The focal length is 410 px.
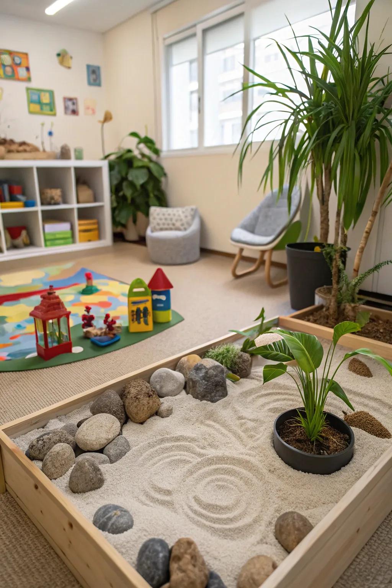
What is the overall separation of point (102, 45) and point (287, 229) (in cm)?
389

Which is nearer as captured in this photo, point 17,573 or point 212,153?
point 17,573

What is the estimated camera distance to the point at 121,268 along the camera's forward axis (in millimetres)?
3855

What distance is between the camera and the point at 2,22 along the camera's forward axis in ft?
14.7

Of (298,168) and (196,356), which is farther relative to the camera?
(298,168)

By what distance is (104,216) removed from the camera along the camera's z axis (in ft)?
15.2

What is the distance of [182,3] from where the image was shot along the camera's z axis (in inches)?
164

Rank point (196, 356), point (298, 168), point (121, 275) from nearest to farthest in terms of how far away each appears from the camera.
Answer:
point (196, 356), point (298, 168), point (121, 275)

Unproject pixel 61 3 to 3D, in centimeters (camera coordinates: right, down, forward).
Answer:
(-135, -293, 418)

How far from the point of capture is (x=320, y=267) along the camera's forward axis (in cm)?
254

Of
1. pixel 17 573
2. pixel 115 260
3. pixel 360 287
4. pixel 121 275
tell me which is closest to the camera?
pixel 17 573

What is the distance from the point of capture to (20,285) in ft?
10.8

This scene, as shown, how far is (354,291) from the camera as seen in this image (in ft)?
7.34

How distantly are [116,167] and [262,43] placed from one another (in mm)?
2016

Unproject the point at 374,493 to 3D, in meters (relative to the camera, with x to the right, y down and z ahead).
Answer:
(0.46, 0.52, 1.07)

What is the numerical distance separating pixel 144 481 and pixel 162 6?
476 centimetres

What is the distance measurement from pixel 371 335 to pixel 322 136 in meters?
1.08

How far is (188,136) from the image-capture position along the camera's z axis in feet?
15.1

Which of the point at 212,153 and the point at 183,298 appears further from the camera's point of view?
the point at 212,153

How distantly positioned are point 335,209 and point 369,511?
2373 millimetres

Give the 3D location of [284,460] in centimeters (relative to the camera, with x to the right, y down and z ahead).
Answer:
(27, 51, 126)

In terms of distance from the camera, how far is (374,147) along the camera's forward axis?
94.8 inches

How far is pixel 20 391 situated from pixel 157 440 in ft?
2.43
